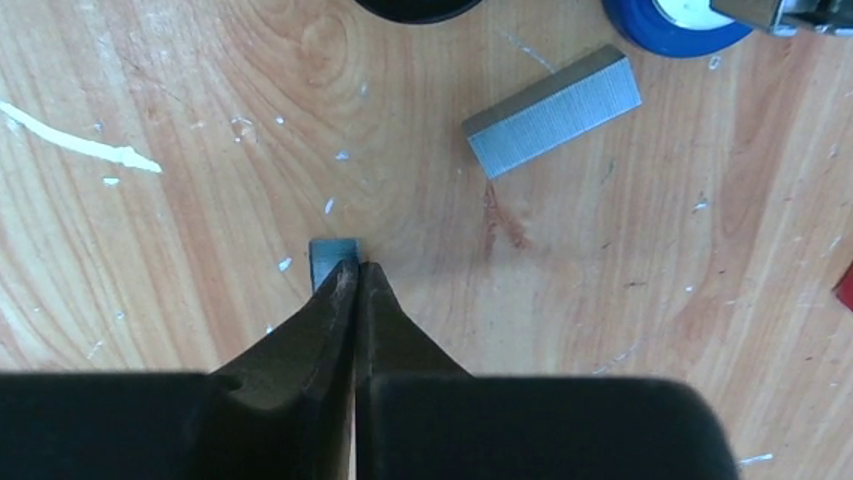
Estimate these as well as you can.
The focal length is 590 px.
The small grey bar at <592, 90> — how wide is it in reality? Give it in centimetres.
Maybe 1.4 cm.
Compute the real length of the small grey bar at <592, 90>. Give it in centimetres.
3.6 cm, roughly.
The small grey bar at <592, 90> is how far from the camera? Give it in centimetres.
The camera is 12.2 cm from the small grey bar at <592, 90>.
